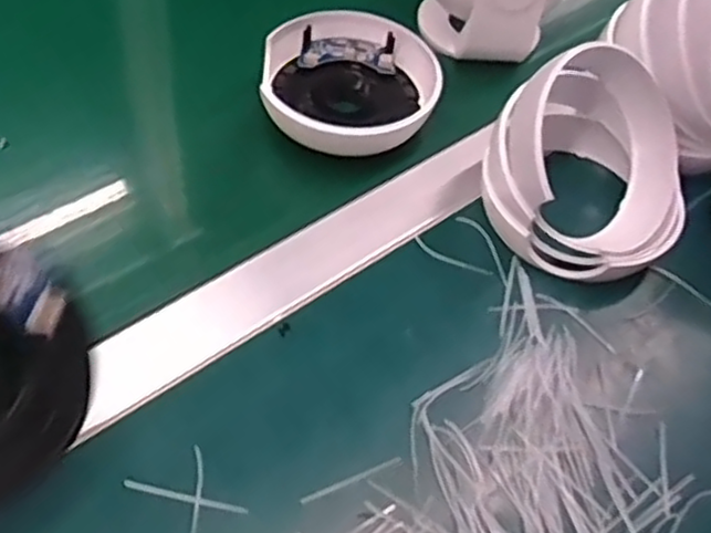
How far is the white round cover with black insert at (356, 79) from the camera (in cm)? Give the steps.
Edges: (259, 84), (443, 83)
Actual size ≈ 12.1 cm
Size in the image = √((443 − 259)² + (84 − 83)²) = 184 px
Focal length ≈ 770 px
Distance from the camera = focal length × actual size ÷ size in the image = 770 × 12.1 ÷ 184 = 50.6 cm
